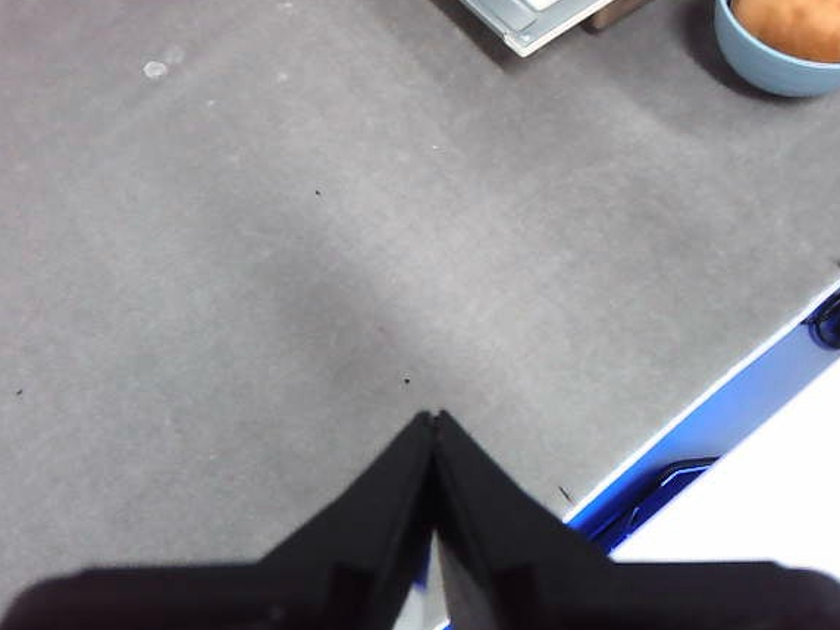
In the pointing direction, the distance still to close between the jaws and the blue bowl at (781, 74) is 33.2cm.
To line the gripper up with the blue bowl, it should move 21.5cm to the right and 5.7cm up.
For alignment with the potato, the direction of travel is right.
